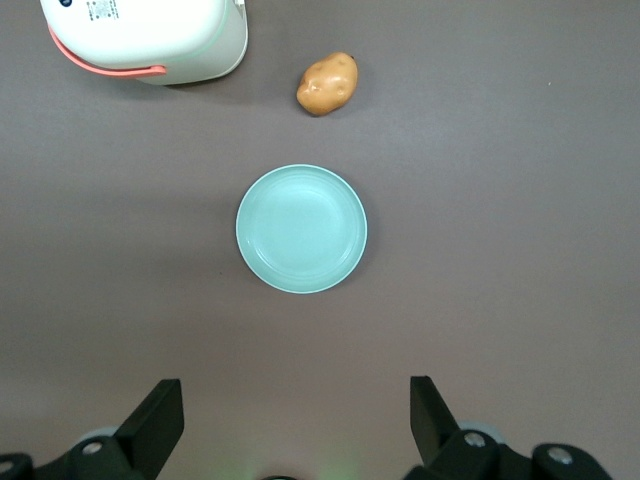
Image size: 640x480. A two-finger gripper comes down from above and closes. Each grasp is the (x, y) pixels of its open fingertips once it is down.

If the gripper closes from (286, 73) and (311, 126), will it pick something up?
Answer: No

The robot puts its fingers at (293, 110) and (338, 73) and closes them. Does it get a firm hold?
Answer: No

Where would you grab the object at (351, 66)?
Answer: [[315, 56], [339, 115]]

